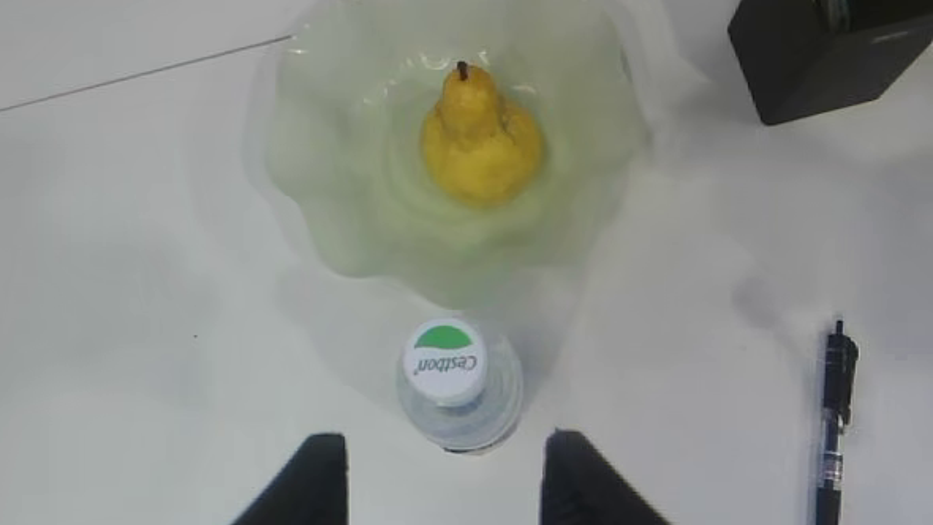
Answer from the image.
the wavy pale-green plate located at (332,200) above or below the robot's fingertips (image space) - above
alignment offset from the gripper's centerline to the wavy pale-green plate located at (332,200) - 61 mm to the left / 47 mm down
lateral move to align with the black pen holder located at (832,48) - 200 mm to the right
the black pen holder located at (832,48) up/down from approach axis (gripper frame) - 42 mm up
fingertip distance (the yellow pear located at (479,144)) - 329 mm
